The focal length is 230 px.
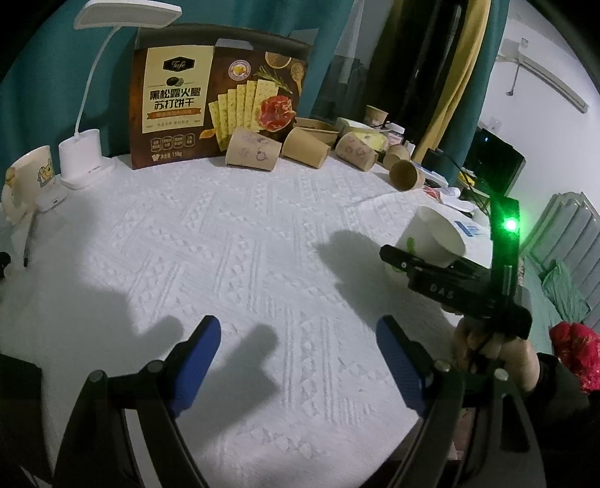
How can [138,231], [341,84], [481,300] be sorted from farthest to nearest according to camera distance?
[341,84]
[138,231]
[481,300]

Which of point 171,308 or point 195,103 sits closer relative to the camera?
point 171,308

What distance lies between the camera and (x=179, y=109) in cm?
28.5

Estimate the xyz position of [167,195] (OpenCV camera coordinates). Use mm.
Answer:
(-180, -85, 275)

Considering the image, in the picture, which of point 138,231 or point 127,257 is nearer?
point 127,257

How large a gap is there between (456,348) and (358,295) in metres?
0.126

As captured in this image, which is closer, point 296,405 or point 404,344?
point 404,344

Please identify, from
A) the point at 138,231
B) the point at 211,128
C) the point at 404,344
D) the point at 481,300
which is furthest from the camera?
the point at 211,128

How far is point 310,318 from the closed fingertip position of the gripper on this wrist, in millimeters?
72

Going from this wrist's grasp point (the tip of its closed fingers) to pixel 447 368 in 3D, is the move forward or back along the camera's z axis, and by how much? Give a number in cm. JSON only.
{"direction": "back", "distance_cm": 6.4}

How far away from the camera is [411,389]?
7.0cm

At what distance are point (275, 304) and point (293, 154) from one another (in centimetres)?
33.4

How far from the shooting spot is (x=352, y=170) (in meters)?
0.489

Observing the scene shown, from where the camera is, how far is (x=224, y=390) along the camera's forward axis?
0.444ft

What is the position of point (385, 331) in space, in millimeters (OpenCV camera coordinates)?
(43, 37, 104)

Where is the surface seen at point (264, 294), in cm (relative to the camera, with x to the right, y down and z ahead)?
(-3.0, 3.5, 20.4)

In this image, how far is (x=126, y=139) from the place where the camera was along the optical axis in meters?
0.343

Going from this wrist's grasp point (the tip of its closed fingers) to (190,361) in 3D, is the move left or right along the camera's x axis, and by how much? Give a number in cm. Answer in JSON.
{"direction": "left", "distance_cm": 4.3}

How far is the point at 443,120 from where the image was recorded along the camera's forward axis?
2.696 feet

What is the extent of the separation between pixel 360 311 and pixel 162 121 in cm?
40.1

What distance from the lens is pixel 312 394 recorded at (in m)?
0.149

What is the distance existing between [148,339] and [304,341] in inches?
4.98

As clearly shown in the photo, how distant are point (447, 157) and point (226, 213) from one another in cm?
115.3

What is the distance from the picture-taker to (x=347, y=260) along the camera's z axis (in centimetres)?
26.5

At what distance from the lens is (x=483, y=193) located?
109.4cm

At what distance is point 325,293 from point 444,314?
162 millimetres

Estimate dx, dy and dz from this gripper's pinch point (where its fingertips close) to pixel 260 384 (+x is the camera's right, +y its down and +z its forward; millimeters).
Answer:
(-26, 57, 16)
